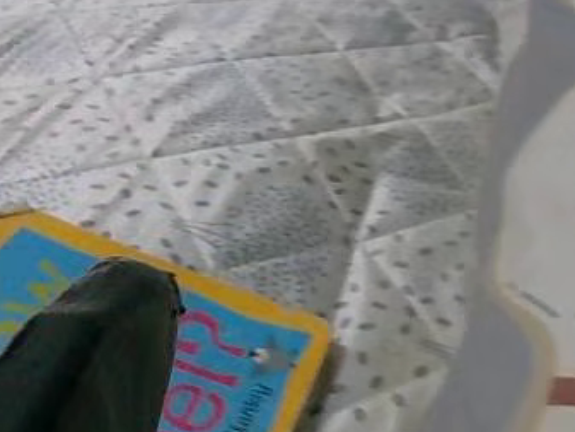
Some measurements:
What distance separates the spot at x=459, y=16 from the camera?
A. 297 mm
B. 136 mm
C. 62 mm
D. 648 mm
D. 648 mm
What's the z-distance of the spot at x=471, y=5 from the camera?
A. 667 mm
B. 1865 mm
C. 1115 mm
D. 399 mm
A. 667 mm
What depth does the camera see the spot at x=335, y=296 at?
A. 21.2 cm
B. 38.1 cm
B. 38.1 cm
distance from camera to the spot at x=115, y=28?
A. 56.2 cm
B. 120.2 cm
A. 56.2 cm
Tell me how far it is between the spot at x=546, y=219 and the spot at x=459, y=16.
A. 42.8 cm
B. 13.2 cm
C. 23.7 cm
A. 42.8 cm
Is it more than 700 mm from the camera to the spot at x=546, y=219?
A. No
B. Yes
A. No
